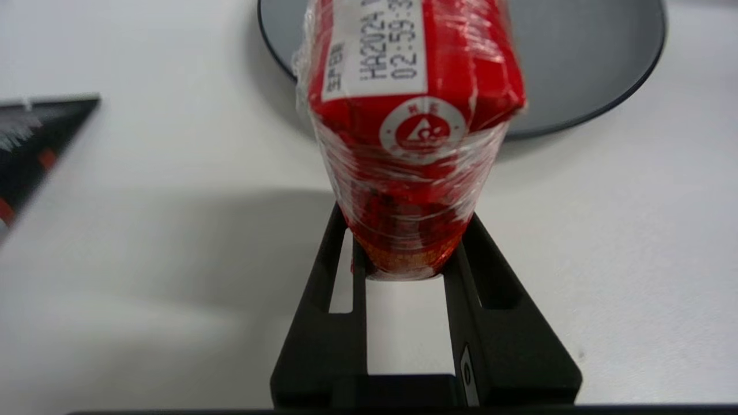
**What's the range from the camera to the spot at (x=530, y=282)?
1. 21 mm
2. 152 mm
3. 41 mm
4. 79 mm**
2

**farther from camera: the spot at (x=57, y=396) than the spot at (x=60, y=265)?
1. No
2. Yes**
1

**The spot at (x=699, y=27) vs the spot at (x=527, y=159), which is nearer the lens?
1. the spot at (x=527, y=159)
2. the spot at (x=699, y=27)**
1

**Find the distance between the spot at (x=659, y=391) and the camera.
1. 279 mm
2. 131 mm**
2

**Determine the distance from the spot at (x=60, y=265) to the spot at (x=57, y=396).
1. 31 mm
2. 57 mm**
2

